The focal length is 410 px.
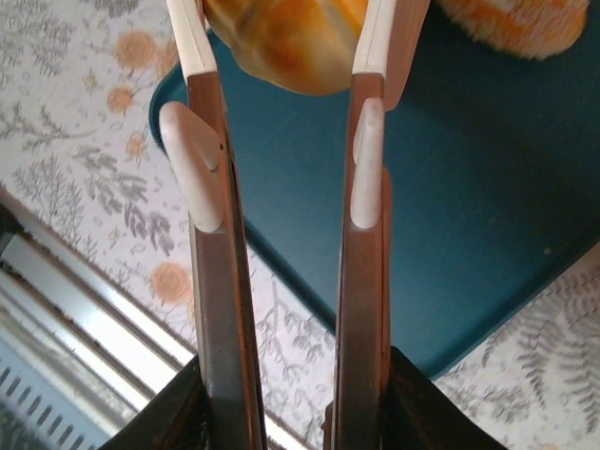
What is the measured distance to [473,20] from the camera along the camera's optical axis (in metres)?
0.23

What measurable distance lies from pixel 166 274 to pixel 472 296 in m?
0.21

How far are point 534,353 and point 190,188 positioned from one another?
0.26 metres

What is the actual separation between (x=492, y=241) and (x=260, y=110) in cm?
17.4

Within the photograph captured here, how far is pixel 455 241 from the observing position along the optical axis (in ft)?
0.86

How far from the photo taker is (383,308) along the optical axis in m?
0.08

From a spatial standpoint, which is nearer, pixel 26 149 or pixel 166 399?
pixel 166 399

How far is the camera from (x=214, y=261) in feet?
0.25

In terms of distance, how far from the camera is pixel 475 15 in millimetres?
232

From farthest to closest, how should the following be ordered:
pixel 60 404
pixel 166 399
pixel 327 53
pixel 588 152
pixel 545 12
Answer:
pixel 60 404 → pixel 588 152 → pixel 545 12 → pixel 327 53 → pixel 166 399

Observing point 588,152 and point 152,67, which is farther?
point 152,67

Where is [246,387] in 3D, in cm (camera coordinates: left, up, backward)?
(1.0, -2.9, -7.3)

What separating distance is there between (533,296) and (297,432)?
174 mm

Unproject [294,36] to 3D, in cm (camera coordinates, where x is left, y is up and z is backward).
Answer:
(0.2, 5.7, -12.4)

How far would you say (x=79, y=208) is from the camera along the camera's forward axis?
30.3 cm

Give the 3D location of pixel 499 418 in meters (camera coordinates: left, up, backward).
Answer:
(-0.126, -0.123, -0.260)

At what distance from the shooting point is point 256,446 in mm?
70

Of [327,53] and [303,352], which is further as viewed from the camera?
[303,352]

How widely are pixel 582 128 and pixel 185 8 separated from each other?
256 mm

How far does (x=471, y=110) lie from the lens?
0.862 ft

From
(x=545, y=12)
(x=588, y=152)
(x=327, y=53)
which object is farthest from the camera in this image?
(x=588, y=152)

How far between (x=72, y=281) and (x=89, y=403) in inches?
3.54

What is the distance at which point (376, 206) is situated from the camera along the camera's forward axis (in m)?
0.08
